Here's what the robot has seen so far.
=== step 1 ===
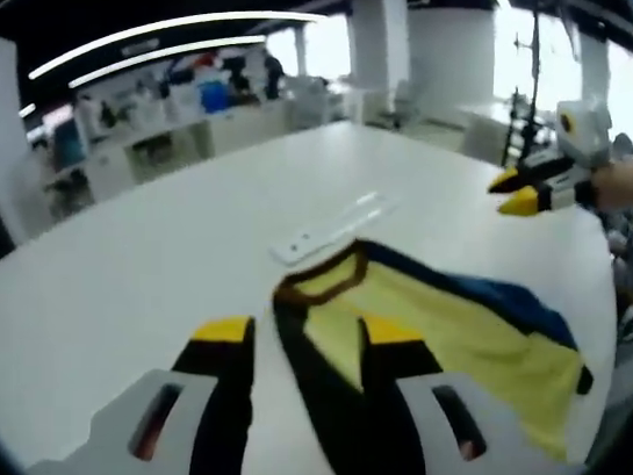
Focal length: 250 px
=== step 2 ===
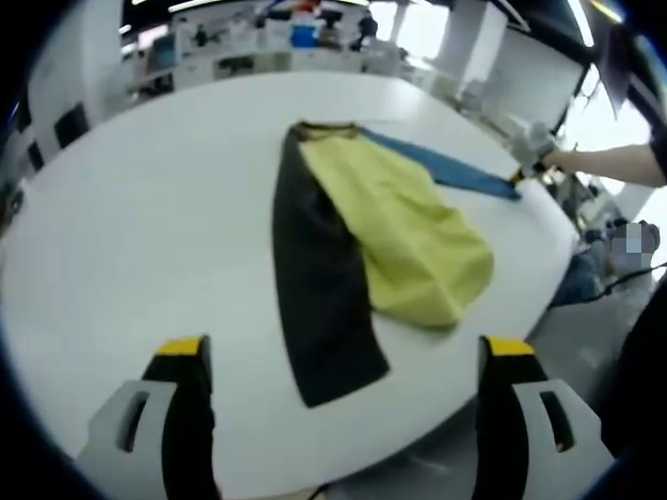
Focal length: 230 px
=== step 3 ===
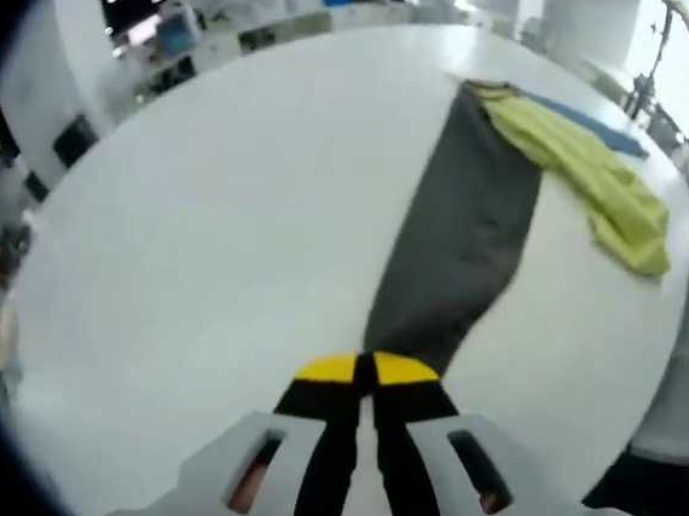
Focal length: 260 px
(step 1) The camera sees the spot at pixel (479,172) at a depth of 61.4 centimeters.
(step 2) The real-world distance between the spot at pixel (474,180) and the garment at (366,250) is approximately 35.2 centimeters.
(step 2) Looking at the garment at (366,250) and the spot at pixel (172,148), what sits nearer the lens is the garment at (366,250).
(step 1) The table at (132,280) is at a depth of 33.4 centimeters.
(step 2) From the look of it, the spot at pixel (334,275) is 23.9 centimeters from the camera.
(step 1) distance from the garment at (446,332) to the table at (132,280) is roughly 47.5 centimeters
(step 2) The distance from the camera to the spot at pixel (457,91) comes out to 270.8 centimeters.
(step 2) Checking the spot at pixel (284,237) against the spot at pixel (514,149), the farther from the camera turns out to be the spot at pixel (514,149).
